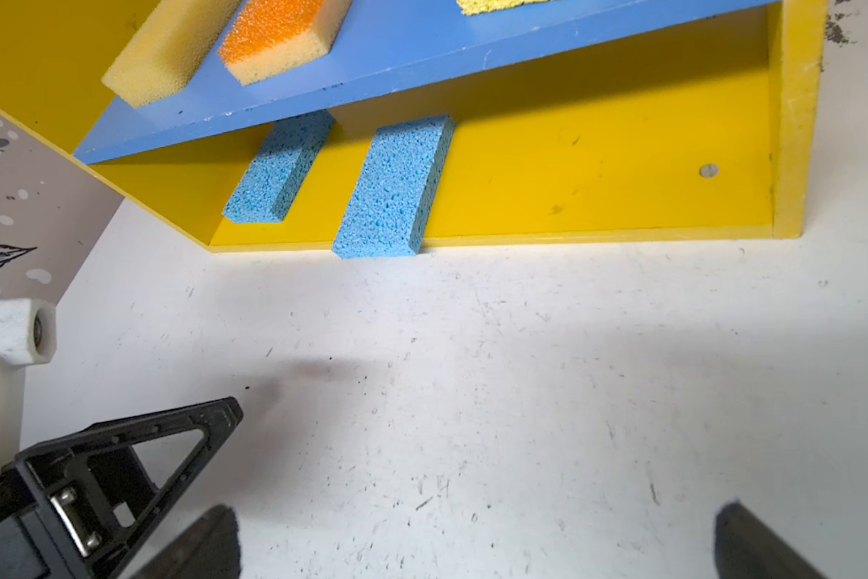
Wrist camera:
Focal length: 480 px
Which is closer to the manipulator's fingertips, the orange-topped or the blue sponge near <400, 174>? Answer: the orange-topped
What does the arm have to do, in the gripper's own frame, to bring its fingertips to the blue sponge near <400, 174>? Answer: 6.2 cm to the left, 2.7 cm down and 30.1 cm forward
